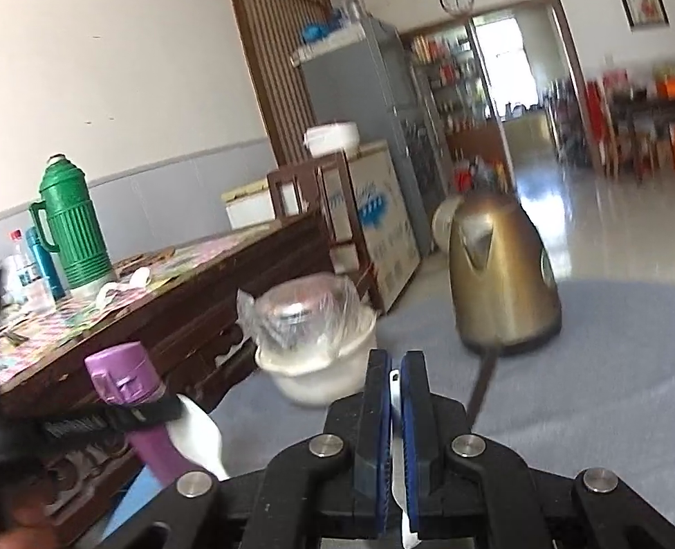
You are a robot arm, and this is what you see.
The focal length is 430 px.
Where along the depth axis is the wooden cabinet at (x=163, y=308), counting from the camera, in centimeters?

about 63.5 centimeters

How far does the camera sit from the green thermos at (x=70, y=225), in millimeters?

about 820 millimeters

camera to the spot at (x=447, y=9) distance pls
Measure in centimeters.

about 377.2 centimeters

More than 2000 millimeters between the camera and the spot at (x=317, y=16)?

yep

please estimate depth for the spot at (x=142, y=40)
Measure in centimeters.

about 171.7 centimeters

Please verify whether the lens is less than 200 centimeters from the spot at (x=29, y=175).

yep

